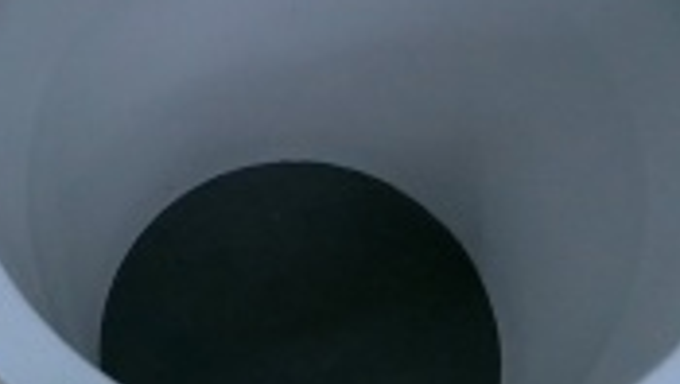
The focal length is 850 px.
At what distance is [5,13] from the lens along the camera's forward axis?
3.04 inches

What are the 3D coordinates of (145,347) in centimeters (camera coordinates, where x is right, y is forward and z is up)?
(-2.7, 11.7, -2.1)

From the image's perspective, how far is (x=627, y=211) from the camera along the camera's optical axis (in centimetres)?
9.2

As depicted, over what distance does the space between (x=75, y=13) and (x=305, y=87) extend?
4.0 cm

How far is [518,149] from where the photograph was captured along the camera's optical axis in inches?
4.16

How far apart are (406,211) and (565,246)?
3.5 centimetres

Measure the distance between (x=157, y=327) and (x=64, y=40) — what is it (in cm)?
4.7

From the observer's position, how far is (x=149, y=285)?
12.2cm

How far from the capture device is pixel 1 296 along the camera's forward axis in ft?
0.205

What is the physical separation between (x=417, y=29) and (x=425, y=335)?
43 millimetres

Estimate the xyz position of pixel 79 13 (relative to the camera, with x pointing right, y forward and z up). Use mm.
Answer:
(-28, 88, 19)

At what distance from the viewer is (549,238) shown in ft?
0.342

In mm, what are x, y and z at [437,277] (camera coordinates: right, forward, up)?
(14, 126, -12)

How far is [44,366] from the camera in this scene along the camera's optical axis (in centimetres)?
6.0

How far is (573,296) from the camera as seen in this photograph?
0.328 feet

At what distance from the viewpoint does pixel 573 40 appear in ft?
0.306
